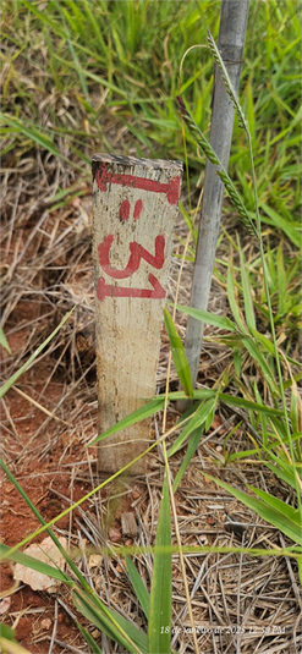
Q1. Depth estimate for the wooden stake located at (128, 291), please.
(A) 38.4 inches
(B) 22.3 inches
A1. B

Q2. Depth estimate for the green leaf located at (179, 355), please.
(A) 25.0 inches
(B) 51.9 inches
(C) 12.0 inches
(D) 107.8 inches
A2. A

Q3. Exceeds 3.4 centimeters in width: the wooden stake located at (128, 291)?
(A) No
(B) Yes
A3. B

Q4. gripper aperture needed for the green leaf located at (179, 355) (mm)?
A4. 11 millimeters

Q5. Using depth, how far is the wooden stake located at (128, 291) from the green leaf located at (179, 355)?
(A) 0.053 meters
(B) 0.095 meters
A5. B

